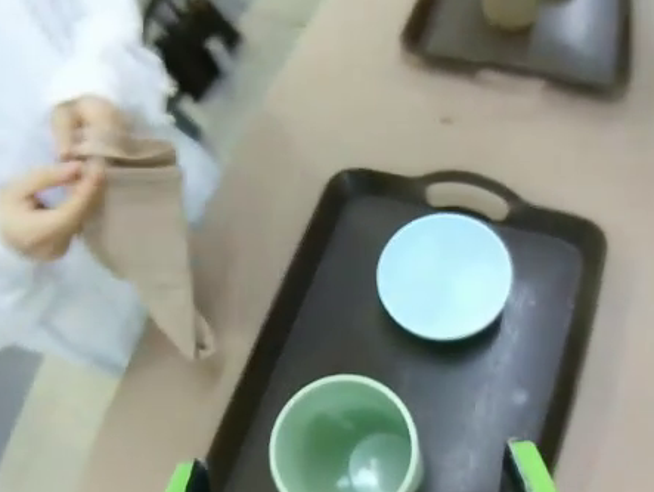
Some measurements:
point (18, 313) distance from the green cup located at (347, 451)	33.1 cm
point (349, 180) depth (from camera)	55.8 cm
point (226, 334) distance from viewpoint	53.1 cm
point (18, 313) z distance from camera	45.1 cm
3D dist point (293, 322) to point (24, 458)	154.5 cm
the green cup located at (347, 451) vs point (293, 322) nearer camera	the green cup located at (347, 451)
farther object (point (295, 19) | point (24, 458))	point (295, 19)
